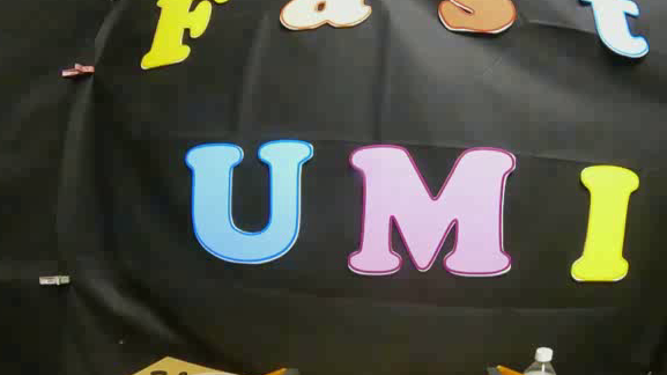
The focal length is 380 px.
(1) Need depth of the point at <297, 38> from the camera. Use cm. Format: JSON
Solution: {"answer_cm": 88.4}
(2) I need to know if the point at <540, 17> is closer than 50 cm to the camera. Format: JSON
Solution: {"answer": false}
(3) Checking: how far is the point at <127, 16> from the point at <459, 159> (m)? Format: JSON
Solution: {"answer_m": 1.221}
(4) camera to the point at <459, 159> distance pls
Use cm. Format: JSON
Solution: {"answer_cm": 76.6}
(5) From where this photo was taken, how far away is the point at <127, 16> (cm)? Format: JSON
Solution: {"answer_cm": 105.5}
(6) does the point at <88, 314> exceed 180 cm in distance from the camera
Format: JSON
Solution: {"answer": false}
